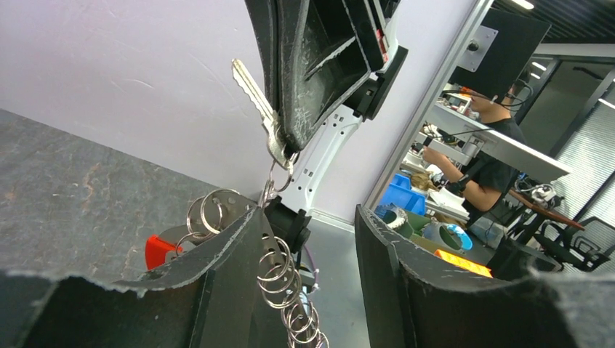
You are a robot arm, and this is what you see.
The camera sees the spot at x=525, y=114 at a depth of 437 centimeters.
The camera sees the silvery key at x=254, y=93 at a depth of 13 centimeters.
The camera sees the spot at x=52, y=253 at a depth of 45 centimeters.
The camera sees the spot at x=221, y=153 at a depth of 82 centimeters.
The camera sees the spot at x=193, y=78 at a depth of 76 centimeters.
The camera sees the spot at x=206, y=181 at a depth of 85 centimeters.
